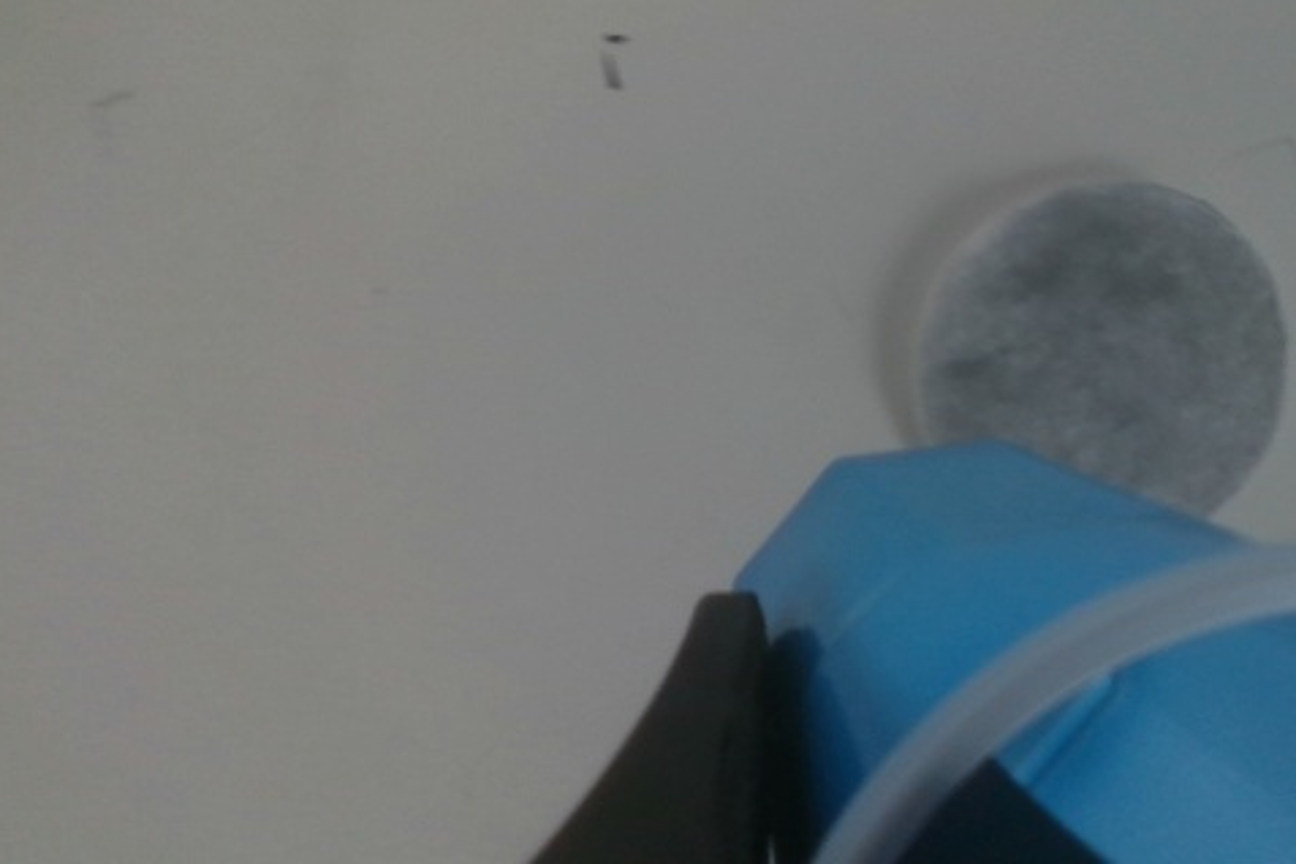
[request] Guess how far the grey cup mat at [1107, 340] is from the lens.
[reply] Estimated at 29.0 centimeters.
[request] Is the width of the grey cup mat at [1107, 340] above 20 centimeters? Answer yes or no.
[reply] No.
